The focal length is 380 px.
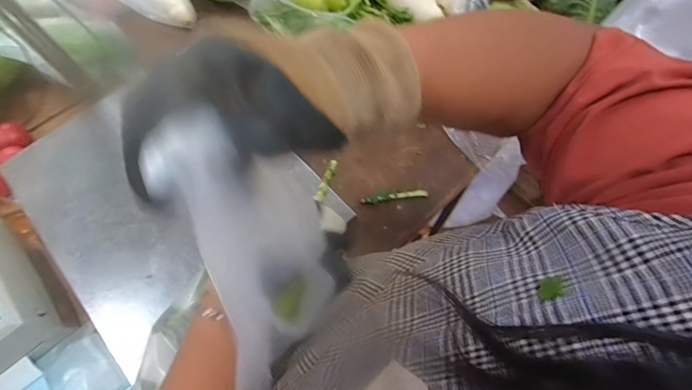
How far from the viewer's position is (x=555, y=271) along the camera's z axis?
217 millimetres

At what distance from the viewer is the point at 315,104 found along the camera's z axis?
188 millimetres

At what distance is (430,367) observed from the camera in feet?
0.709

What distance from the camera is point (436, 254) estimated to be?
295 millimetres

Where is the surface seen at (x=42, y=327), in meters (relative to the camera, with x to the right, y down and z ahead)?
(-0.439, 0.192, 0.548)

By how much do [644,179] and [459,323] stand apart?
0.443 ft

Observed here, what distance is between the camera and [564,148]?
0.262 m

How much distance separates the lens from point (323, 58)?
0.620 ft

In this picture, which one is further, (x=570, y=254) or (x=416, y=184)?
(x=416, y=184)

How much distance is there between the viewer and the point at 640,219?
20.5cm

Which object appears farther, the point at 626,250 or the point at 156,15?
the point at 156,15

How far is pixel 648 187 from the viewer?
0.707ft

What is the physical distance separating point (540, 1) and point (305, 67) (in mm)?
886

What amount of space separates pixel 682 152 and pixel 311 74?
21.1 centimetres

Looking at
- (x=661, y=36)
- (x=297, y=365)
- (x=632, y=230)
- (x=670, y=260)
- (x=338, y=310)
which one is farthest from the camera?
(x=661, y=36)

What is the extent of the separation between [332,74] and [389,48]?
0.040m

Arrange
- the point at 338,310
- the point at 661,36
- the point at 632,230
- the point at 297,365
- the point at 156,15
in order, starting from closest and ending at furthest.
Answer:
the point at 632,230 → the point at 297,365 → the point at 338,310 → the point at 661,36 → the point at 156,15

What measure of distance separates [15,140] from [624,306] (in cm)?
101.4

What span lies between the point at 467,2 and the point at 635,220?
2.412ft

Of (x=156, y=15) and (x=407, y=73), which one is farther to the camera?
(x=156, y=15)

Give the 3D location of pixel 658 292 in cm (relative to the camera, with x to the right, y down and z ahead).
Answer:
(14.7, 4.6, 17.8)

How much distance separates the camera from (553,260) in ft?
0.734

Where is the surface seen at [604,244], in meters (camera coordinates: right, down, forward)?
(0.142, 0.027, 0.207)
